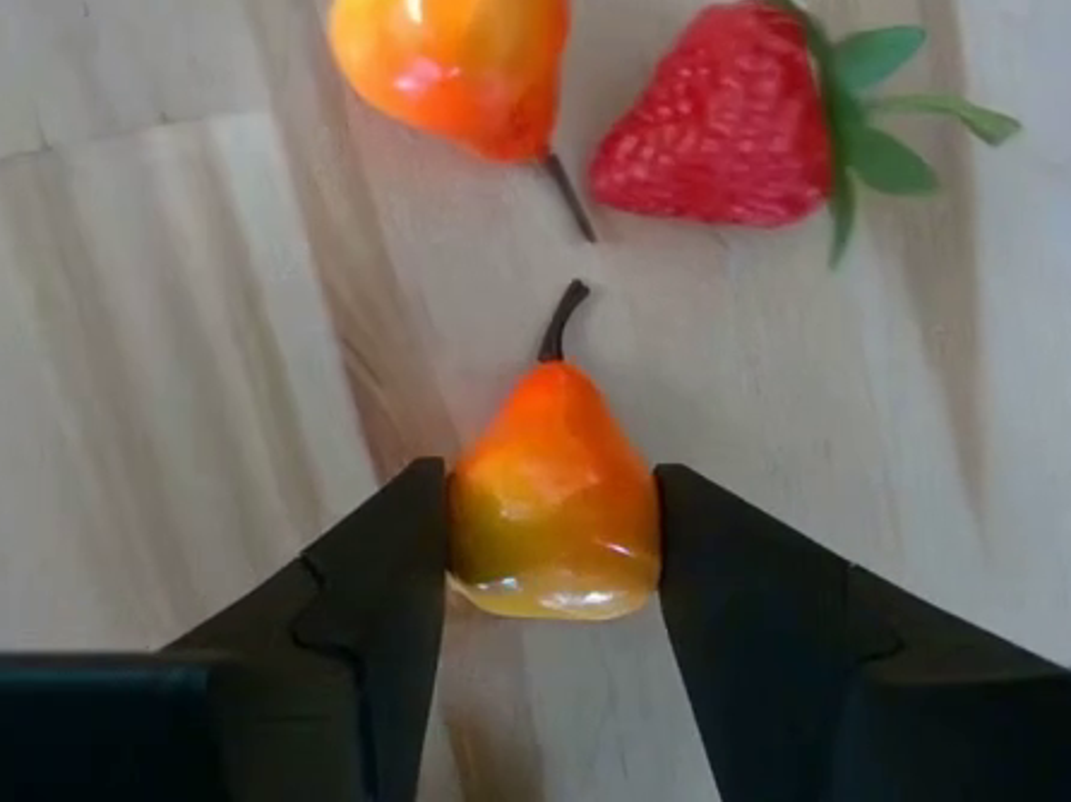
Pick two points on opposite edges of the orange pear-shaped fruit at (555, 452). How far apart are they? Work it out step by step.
Real size ≈ 2.2 cm
Opposite edges: (464, 452), (637, 452)
Apparent size = 637 − 464 = 173 px
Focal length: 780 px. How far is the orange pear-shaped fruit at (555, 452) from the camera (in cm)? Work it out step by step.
Distance = focal length × real size / apparent size = 780 × 2.2 / 173 = 9.9 cm
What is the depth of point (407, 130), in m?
0.118
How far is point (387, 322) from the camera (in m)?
0.118
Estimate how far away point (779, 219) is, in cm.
10.9
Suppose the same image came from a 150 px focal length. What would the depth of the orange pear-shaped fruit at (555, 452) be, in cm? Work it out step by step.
Distance = focal length × real size / apparent size = 150 × 2.2 / 173 = 1.9 cm
